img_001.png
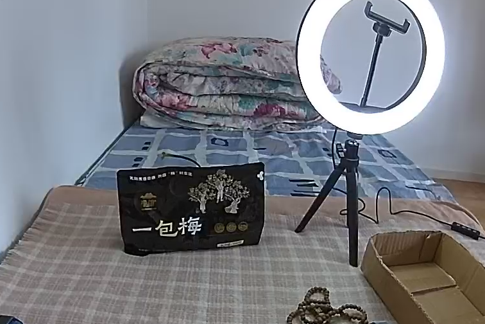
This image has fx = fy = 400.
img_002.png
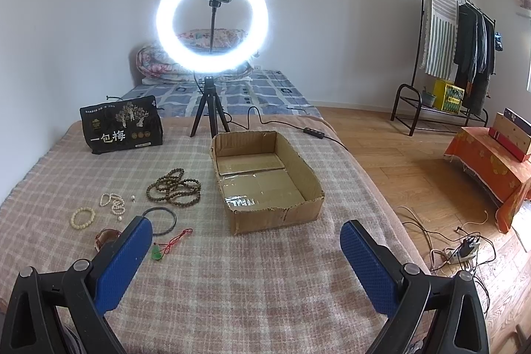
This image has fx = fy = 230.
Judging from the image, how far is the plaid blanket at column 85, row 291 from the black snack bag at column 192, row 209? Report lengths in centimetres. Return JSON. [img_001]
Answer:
{"result_cm": 21.1}
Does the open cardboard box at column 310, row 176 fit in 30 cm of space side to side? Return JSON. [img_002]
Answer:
{"result": true}
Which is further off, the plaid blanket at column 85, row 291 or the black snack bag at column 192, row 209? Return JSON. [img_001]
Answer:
{"result": "black snack bag"}
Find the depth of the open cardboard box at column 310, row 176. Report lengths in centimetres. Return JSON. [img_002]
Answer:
{"result_cm": 42.6}
